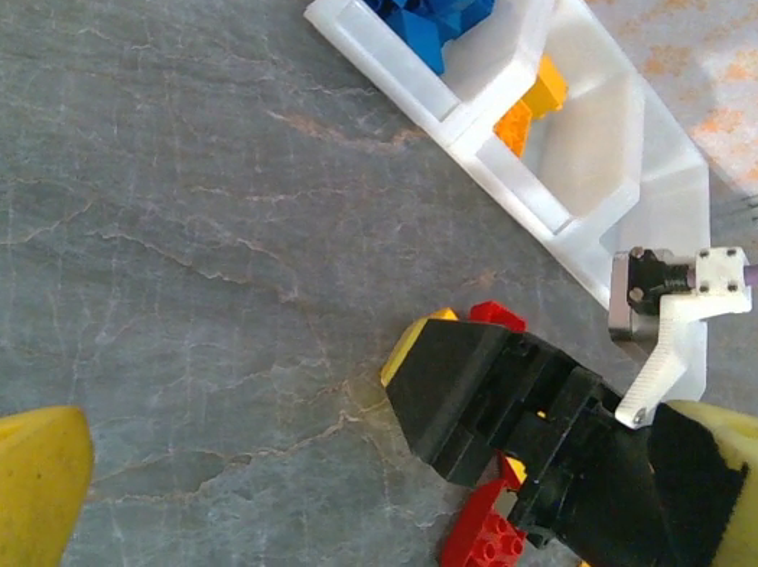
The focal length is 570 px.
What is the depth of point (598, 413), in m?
0.199
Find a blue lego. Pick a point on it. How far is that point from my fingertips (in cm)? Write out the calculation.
Where the fingertips would meet: pixel (366, 432), depth ≈ 9.4 cm
Blue lego: pixel (416, 29), depth ≈ 36.8 cm
Forward = object depth − fingertip depth = 36.8 − 9.4 = 27.4 cm
Right of the fingertips ≈ 3.6 cm
Down from the fingertips ≈ -16.0 cm
Distance = √(forward² + right² + down²) = √(27.4² + 3.6² + (-16.0)²) = 31.9 cm
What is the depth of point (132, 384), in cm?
23.1
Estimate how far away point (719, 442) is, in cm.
7.5
